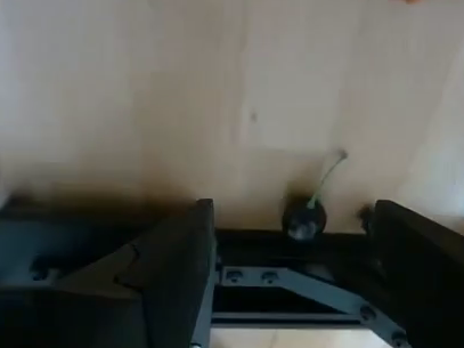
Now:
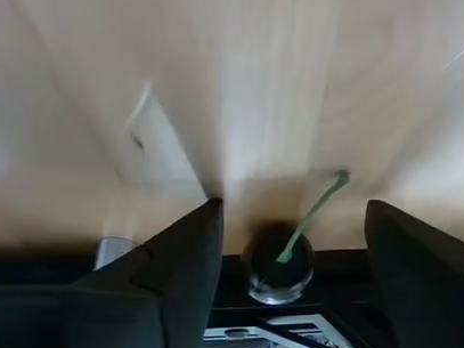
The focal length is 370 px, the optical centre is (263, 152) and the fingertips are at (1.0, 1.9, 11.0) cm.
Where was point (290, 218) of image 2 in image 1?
[312, 184]
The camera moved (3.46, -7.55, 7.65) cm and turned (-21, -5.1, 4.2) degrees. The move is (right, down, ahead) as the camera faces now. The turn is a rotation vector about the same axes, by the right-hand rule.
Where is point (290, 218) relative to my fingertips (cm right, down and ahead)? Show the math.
Same point in image 1: (312, 184)
Lens distortion: small
With the camera's turn undone = (312, 184) rotated by (21, 5.1, -4.2) degrees = (346, 40)
Disparity in y = 40 − 218 = -178 px
Pixels from centre = 40 − 152 = -112 px
Depth = (focal length × move down − pixels from centre × move ahead) ÷ disparity = (370 × (-7.55) − (-112) × 7.65) ÷ (-178) = (-2793.5 − (-856.8)) ÷ (-178) = -1936.7 ÷ (-178) = 10.9 cm
Right of the camera = (x − centre x) × depth ÷ focal length = (290 − 263) × 10.9 ÷ 370 = 0.8 cm
Down from the camera = (y − centre y) × depth ÷ focal length = (218 − 152) × 10.9 ÷ 370 = 1.9 cm
From the fingertips = (right, down, depth) − fingertips = (0.8, 1.9, 10.9) − (1.0, 1.9, 11.0) = (-0.2, 0.0, -0.1) cm
Is that point where the fingertips would close? yes
